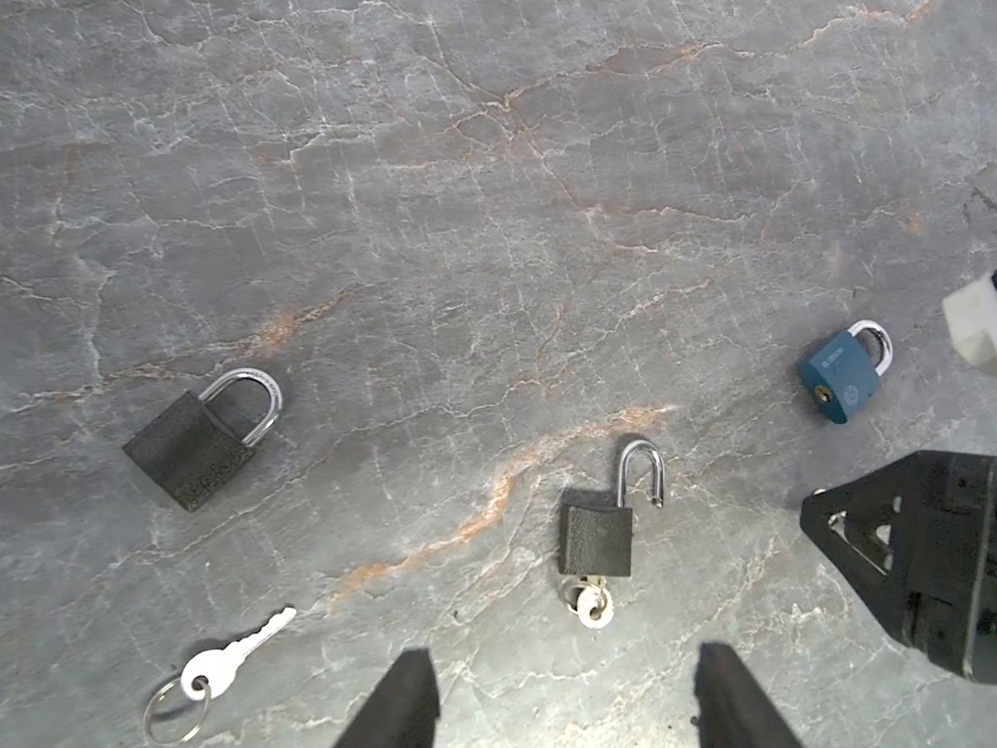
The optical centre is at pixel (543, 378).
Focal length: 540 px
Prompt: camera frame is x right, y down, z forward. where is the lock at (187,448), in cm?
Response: [-13.4, 2.4, 19.5]

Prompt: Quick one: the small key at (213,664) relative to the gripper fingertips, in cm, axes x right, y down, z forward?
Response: [-12.2, 4.6, 9.9]

